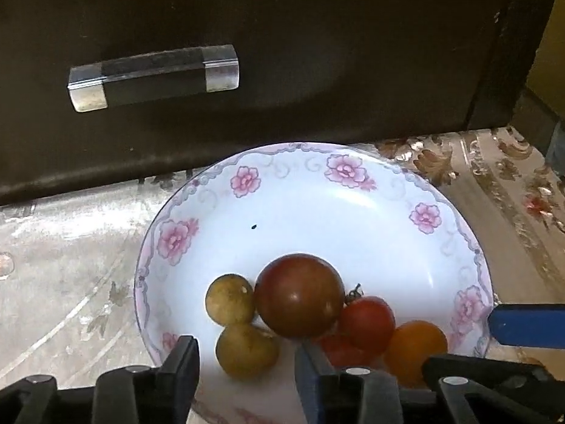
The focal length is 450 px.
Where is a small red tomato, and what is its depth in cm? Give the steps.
Pixel: (366, 321)
Edge pixels: (347, 305), (390, 339)
Apparent span = √((390 - 347)² + (339 - 305)²) = 55 px
Physical span ≈ 2.6 cm
Depth = focal length × physical span / apparent span = 450 × 2.6 / 55 = 21.3 cm
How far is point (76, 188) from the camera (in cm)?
28.1
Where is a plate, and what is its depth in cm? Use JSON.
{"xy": [346, 206], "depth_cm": 26.9}
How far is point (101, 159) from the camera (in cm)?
27.0
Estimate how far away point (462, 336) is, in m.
0.20
